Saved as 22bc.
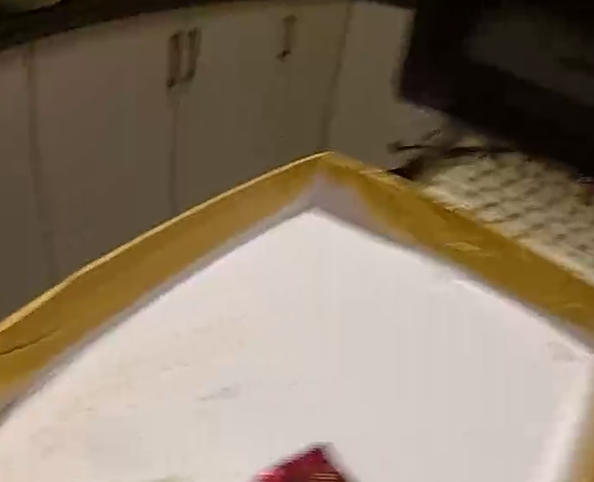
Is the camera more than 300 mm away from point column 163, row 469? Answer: no
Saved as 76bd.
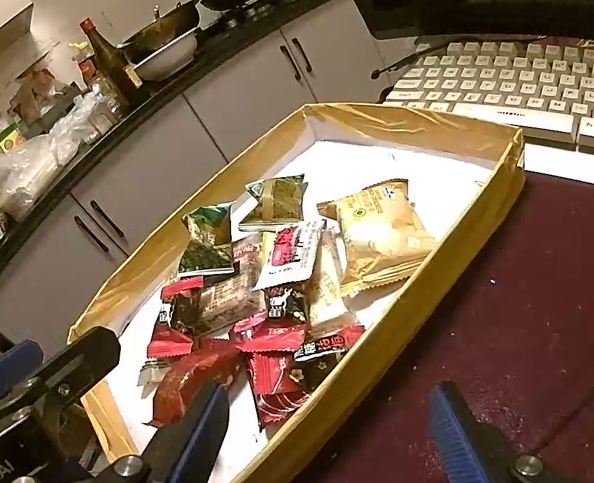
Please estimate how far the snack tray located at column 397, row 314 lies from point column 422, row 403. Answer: 47 mm
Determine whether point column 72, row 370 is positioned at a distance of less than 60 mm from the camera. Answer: no
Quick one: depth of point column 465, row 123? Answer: 260 mm
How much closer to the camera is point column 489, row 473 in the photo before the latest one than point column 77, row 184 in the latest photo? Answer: 625 mm
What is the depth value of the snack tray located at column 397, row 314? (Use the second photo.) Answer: 174 mm
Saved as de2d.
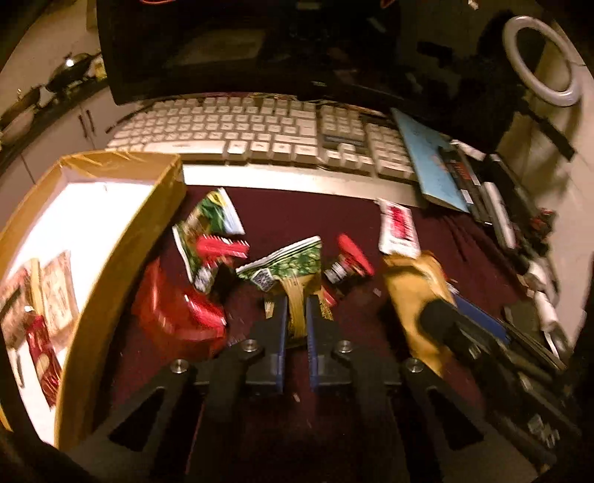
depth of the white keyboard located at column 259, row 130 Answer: 237 mm
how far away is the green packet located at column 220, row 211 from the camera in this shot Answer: 152 mm
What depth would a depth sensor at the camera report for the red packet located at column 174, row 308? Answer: 108 mm
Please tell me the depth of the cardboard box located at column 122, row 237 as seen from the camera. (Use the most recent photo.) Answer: 117 mm
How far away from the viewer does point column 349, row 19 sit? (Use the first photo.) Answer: 1644 mm
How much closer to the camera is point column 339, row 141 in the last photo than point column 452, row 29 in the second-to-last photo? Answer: 116 mm
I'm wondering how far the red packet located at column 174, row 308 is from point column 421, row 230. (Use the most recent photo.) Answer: 227 mm
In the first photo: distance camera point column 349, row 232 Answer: 362 mm
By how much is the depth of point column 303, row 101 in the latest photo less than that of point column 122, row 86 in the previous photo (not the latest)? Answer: 572 mm
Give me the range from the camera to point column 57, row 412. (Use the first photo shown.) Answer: 211 mm
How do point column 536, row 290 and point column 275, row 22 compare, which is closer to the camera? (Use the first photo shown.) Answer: point column 536, row 290
